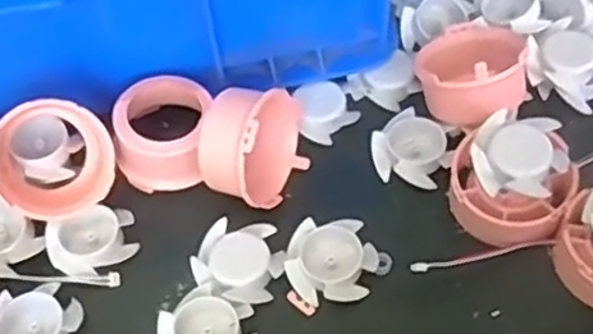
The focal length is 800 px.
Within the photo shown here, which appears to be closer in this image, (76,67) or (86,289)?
(86,289)

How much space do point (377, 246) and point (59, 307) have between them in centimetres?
14.3

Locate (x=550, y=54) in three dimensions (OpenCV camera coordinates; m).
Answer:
(0.125, -0.055, 0.394)

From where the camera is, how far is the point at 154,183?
1.245 feet

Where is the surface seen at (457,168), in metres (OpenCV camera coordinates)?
(0.073, 0.001, 0.359)

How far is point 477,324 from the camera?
338 mm

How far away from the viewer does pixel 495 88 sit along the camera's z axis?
38.5 cm

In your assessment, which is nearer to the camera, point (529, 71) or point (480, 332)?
point (480, 332)

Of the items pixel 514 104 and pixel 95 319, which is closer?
pixel 95 319

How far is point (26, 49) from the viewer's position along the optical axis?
1.306 ft

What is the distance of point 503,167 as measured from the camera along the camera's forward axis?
0.34m

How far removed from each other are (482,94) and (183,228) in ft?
0.51

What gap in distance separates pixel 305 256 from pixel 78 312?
0.10 meters

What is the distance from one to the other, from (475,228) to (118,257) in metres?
0.16

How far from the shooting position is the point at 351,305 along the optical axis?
34.6 cm

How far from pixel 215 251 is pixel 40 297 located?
0.08 m

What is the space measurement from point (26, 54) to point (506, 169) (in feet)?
0.78

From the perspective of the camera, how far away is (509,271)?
1.151 ft

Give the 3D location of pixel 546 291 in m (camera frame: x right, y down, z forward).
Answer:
(0.110, 0.054, 0.345)

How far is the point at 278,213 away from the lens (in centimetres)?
37.6

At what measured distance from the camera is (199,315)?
340mm
